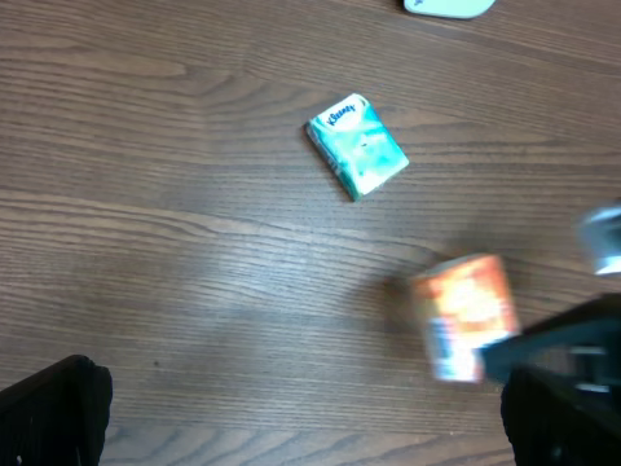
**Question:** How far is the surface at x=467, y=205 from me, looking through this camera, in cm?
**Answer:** Around 38.8 centimeters

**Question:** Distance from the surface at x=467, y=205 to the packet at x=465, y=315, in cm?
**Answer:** Around 14.1 centimeters

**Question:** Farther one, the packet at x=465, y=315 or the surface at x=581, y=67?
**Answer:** The surface at x=581, y=67

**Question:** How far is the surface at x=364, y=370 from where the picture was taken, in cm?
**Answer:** Around 34.5 centimeters

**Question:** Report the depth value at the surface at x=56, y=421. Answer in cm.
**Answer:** Around 8.0 centimeters

